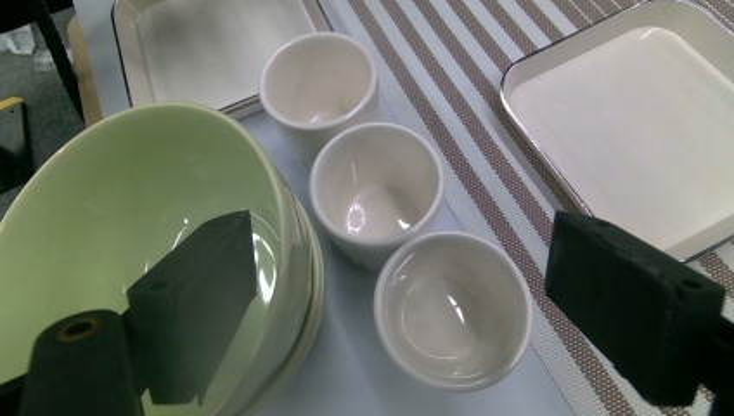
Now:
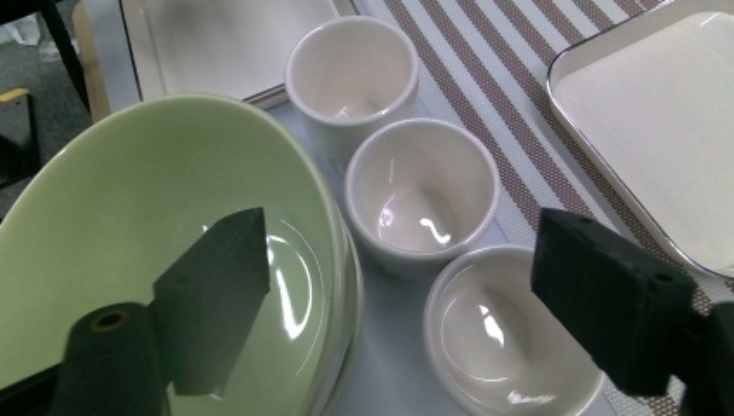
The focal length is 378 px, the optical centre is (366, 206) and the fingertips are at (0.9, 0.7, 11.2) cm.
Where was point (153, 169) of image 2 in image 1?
[138, 168]
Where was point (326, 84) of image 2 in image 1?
[298, 92]
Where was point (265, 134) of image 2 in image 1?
[236, 141]
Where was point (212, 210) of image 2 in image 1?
[193, 205]
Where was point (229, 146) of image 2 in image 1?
[204, 147]
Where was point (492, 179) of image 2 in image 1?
[437, 173]
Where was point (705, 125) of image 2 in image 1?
[642, 128]
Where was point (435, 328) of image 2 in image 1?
[386, 307]
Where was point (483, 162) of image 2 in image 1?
[430, 157]
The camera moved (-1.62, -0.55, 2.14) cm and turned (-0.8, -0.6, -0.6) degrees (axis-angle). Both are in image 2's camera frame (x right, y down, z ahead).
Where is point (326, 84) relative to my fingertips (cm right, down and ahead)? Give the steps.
In image 1: (298, 92)
Lens distortion: small
Corrected for the turn = (298, 92) rotated by (0.8, 0.6, 0.6) degrees = (303, 86)
Disparity in x = 303 - 326 = -23 px
Pixels from centre = 303 - 366 = -63 px
Depth = (focal length * move right - pixels from centre * move ahead) / disparity = (378 * (-1.62) - (-63) * 2.14) / (-23) = (-612.36 - (-134.82)) / (-23) = -477.54 / (-23) = 20.8 cm
Right of the camera = (x - centre x) * depth / focal length = (326 - 366) * 20.8 / 378 = -2.2 cm
Down from the camera = (y - centre y) * depth / focal length = (84 - 206) * 20.8 / 378 = -6.7 cm
From the fingertips = (right, down, depth) - fingertips = (-2.2, -6.7, 20.8) - (0.9, 0.7, 11.2) = (-3.1, -7.4, 9.6) cm
Would closing now pinch that exact spot? no
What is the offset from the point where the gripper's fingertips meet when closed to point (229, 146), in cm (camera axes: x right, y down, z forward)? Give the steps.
In image 1: (204, 147)
Lens distortion: small
Corrected for the turn = (204, 147) rotated by (0.8, 0.6, 0.6) degrees = (209, 140)
Disparity in x = 209 - 229 = -20 px
Pixels from centre = 209 - 366 = -157 px
Depth = (focal length * move right - pixels from centre * move ahead) / disparity = (378 * (-1.62) - (-157) * 2.14) / (-20) = (-612.36 - (-335.98)) / (-20) = -276.38 / (-20) = 13.8 cm
Right of the camera = (x - centre x) * depth / focal length = (229 - 366) * 13.8 / 378 = -5.0 cm
Down from the camera = (y - centre y) * depth / focal length = (146 - 206) * 13.8 / 378 = -2.2 cm
From the fingertips = (right, down, depth) - fingertips = (-5.0, -2.2, 13.8) - (0.9, 0.7, 11.2) = (-5.9, -2.9, 2.6) cm
Would closing now pinch that exact spot? no
